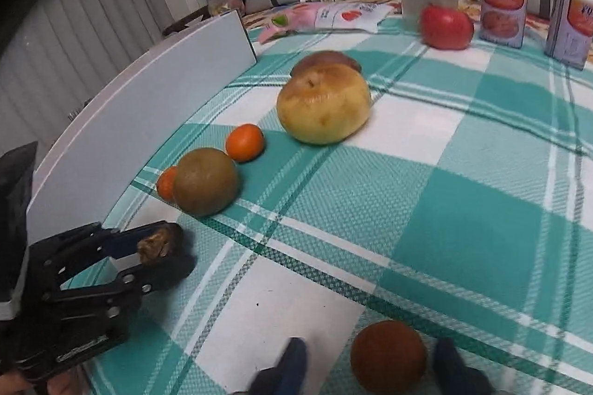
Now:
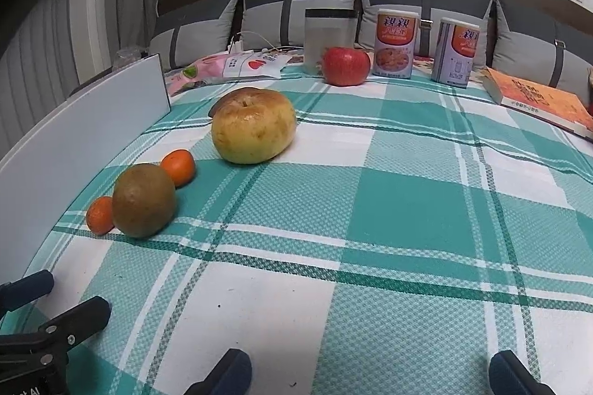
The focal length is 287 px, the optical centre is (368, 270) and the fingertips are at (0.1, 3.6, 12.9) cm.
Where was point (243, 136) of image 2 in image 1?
[305, 120]
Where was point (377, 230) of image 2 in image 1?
[426, 253]
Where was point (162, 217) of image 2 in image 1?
[223, 199]
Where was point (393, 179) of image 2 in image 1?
[465, 187]
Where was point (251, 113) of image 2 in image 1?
[313, 96]
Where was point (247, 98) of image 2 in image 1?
[314, 76]
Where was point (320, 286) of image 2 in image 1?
[350, 307]
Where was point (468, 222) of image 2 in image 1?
[531, 262]
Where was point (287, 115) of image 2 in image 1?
[356, 97]
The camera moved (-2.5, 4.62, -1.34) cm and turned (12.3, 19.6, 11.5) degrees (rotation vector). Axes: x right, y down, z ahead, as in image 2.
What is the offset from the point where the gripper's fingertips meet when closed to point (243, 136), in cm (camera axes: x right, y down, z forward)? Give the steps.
In image 1: (305, 120)
Lens distortion: too large to triangulate
Depth by eye ≈ 17.0 cm
Right of the camera ≈ -8.7 cm
Down from the camera ≈ -9.4 cm
From the fingertips = (right, down, depth) − fingertips = (-8.7, -9.4, 17.0) − (0.1, 3.6, 12.9) = (-8.8, -13.0, 4.1) cm
If I closed now, would that point be between the fingertips? no
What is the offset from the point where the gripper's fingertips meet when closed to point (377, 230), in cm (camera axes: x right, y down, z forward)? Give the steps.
In image 1: (426, 253)
Lens distortion: small
With the camera's turn undone = (426, 253) rotated by (-12.3, -19.6, -11.5) degrees = (329, 314)
Parallax in y = 314 − 230 = 84 px
Pixels from centre = 314 − 270 = 44 px
Depth = (focal length × move down − pixels from centre × move ahead) ÷ parallax = (287 × 4.62 − 44 × (-1.34)) ÷ 84 = (1325.94 − (-58.96)) ÷ 84 = 1384.9 ÷ 84 = 16.5 cm
Right of the camera = (x − centre x) × depth ÷ focal length = (377 − 368) × 16.5 ÷ 287 = 0.5 cm
Down from the camera = (y − centre y) × depth ÷ focal length = (230 − 270) × 16.5 ÷ 287 = -2.3 cm
From the fingertips = (right, down, depth) − fingertips = (0.5, -2.3, 16.5) − (0.1, 3.6, 12.9) = (0.4, -5.9, 3.6) cm
If I closed now, would that point be between the fingertips? no
